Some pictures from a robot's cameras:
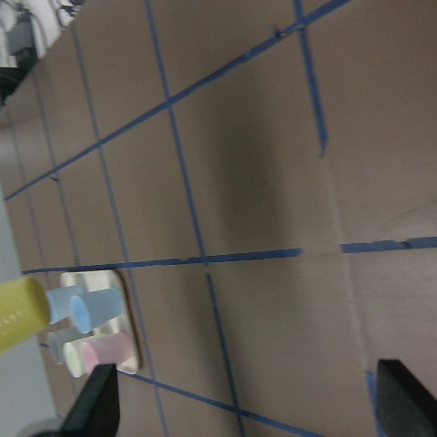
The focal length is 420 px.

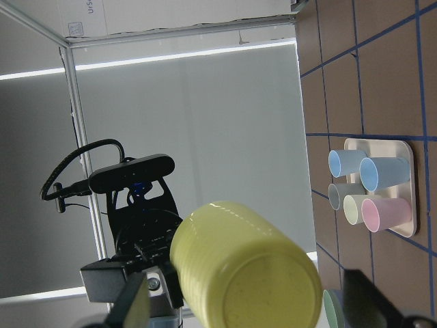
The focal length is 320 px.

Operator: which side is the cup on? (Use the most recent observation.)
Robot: right
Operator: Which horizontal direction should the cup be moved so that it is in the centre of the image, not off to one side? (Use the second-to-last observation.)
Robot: right
